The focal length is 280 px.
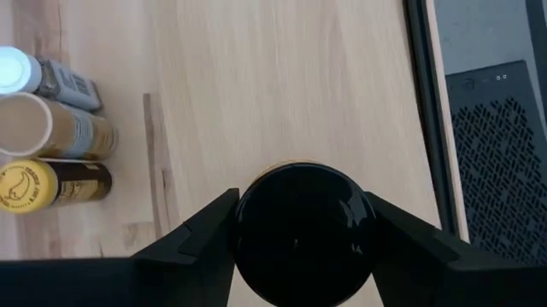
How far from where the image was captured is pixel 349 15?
0.222m

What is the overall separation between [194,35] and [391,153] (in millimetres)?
180

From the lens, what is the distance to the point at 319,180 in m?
0.083

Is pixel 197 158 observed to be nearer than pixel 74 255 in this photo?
Yes

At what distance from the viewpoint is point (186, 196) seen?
8.26 inches

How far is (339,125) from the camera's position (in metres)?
0.216

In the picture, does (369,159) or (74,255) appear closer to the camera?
(369,159)

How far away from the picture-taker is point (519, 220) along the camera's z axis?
19.91 inches

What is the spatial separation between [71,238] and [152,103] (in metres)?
0.199

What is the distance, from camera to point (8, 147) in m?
0.246

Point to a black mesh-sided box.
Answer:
(500, 145)

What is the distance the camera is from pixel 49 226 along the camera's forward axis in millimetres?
348

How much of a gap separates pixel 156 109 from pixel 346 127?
0.257 meters

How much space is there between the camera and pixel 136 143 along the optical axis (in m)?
0.357

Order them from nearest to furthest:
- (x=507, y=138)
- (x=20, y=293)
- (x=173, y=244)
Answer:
(x=20, y=293), (x=173, y=244), (x=507, y=138)

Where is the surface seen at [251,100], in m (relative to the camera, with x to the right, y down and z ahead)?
(-0.018, -0.044, 0.215)

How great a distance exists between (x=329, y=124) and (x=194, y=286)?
0.580 ft

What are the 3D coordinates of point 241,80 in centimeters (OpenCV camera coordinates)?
(-2.6, -5.9, 21.6)
